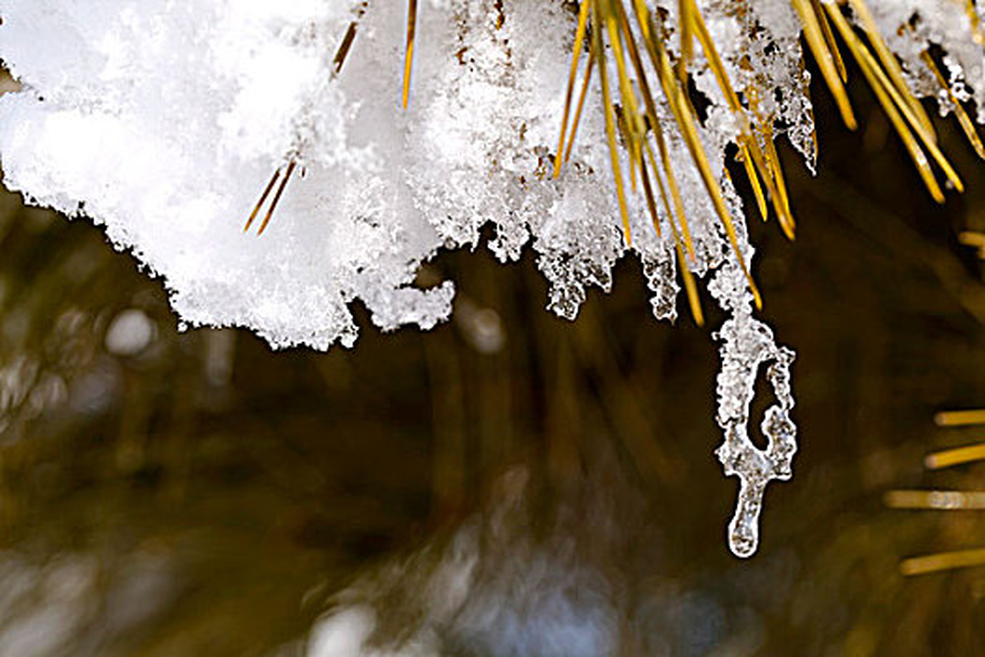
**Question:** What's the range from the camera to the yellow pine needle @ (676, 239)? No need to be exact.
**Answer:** Depth: 20 centimetres.

